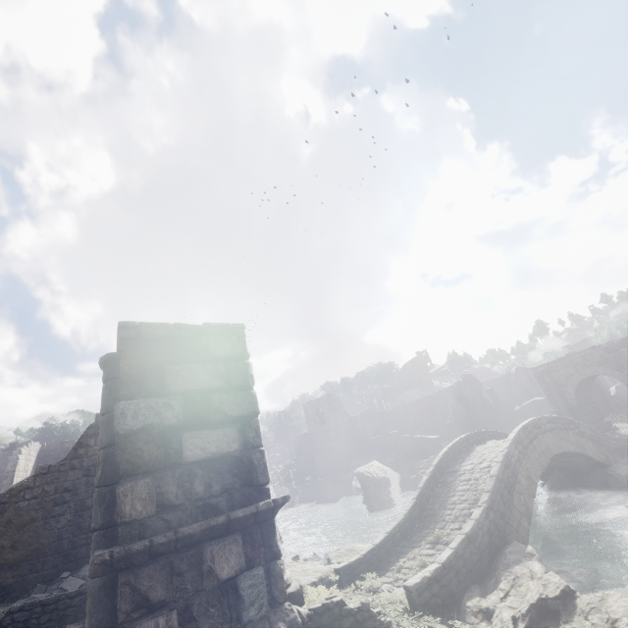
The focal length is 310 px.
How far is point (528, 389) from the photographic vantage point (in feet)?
146

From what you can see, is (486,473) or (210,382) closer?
(210,382)

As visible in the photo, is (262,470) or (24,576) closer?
(262,470)

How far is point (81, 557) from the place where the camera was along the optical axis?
12.3 meters

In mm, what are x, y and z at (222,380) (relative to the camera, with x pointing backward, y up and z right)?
(-6598, -1392, -1928)

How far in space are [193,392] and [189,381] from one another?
25 centimetres

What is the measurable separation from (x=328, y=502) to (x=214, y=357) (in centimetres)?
3783

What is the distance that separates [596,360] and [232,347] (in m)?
28.9

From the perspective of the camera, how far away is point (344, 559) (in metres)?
13.3

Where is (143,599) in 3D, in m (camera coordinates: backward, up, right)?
(-4.56, -4.14, -2.47)

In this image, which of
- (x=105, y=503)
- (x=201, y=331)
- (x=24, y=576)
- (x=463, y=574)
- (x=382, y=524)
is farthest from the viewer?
(x=382, y=524)

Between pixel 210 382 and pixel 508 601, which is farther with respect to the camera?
pixel 508 601

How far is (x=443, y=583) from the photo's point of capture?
8.97 metres

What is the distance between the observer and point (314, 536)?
23656 millimetres

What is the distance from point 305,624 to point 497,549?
854cm

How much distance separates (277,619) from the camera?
512 centimetres

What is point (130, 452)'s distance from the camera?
17.2 feet

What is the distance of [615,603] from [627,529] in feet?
36.9

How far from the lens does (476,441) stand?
17609 millimetres

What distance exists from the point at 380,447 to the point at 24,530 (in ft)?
137

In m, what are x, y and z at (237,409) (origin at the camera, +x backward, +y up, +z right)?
(-6.46, -1.97, -1.56)

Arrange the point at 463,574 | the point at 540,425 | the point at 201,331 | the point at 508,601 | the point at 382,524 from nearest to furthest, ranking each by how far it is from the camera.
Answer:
the point at 201,331 < the point at 508,601 < the point at 463,574 < the point at 540,425 < the point at 382,524

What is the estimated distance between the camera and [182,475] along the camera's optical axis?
5512mm
